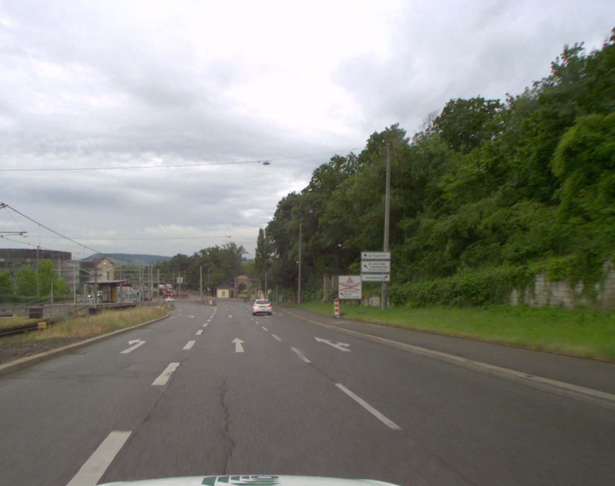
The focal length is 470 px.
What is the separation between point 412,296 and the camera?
32772 mm

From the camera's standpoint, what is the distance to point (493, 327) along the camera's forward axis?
56.0ft

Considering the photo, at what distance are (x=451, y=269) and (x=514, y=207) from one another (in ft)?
21.3

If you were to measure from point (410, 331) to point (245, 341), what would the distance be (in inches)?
264

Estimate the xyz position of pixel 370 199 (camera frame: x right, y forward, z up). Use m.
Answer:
(5.44, 45.75, 3.75)

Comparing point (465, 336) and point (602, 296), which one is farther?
point (602, 296)

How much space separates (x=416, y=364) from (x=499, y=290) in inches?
537

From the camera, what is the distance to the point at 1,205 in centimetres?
2084

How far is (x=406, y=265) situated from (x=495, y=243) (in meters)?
12.4

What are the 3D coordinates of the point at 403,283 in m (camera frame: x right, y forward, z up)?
(7.18, 38.09, -3.22)

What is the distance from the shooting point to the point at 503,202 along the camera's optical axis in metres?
29.2

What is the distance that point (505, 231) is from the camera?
28.6 meters

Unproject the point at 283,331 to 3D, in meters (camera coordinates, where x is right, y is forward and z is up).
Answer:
(-1.28, 22.31, -4.18)

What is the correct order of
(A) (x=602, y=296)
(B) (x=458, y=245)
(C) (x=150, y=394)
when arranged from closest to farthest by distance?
(C) (x=150, y=394) → (A) (x=602, y=296) → (B) (x=458, y=245)

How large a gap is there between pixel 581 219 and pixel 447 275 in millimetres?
9942

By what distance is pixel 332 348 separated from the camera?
46.5ft

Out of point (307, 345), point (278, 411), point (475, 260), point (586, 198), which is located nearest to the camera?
point (278, 411)

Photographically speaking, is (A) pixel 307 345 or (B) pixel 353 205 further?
(B) pixel 353 205

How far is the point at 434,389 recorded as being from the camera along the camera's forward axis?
7.98 metres

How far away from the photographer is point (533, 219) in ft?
76.9

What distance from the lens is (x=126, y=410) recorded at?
5972mm

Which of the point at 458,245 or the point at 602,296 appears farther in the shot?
the point at 458,245

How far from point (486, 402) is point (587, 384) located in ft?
6.31
